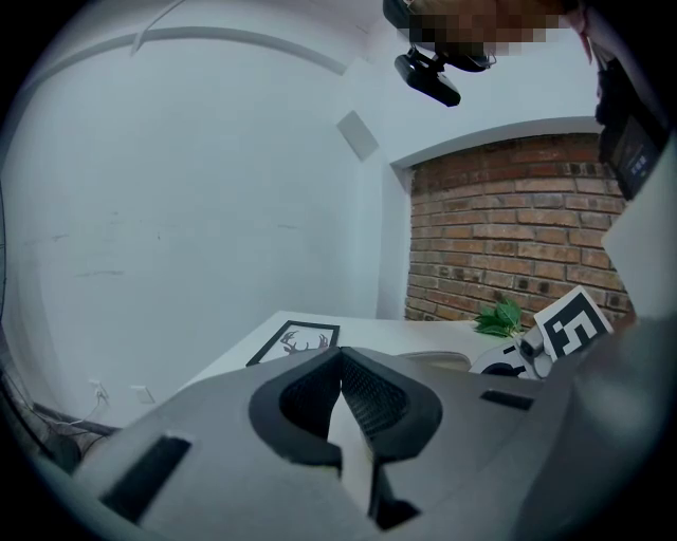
Operator: Quick one: depth of the spot at pixel <408, 334>? No need to be exact.
Robot: Estimated at 396 mm.
Operator: the depth at the spot at pixel <211, 252>? No need to be exact.
Robot: 467 mm, roughly.
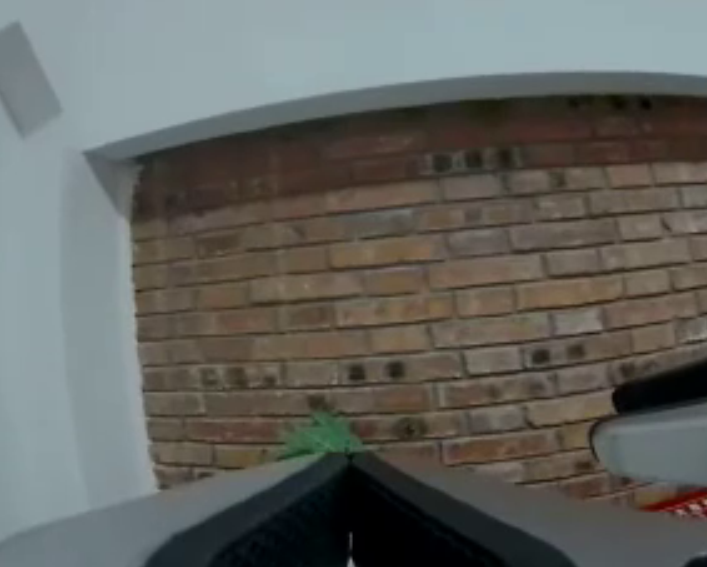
Operator: Quick one: depth of the spot at pixel <326, 248>? No need to be exact.
Robot: Estimated at 765 mm.
Operator: the depth at the spot at pixel <663, 208>? No need to be exact.
Robot: 685 mm, roughly.
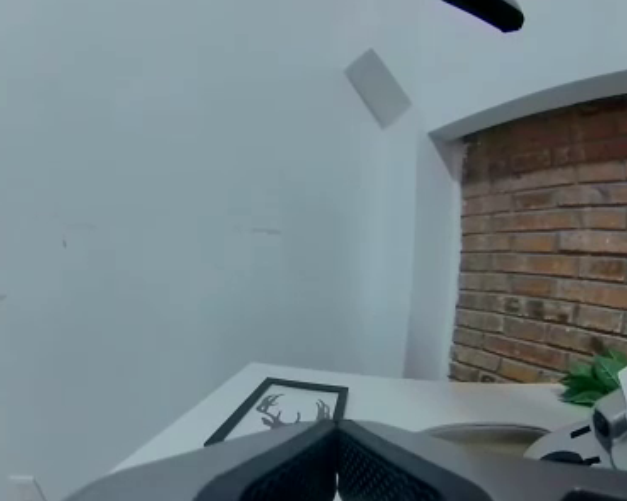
Operator: Quick one: depth of the spot at pixel <306, 194>? No need to be exact.
Robot: Estimated at 710 mm.
Operator: the depth at the spot at pixel <379, 243>? No need to be exact.
Robot: 801 mm, roughly.
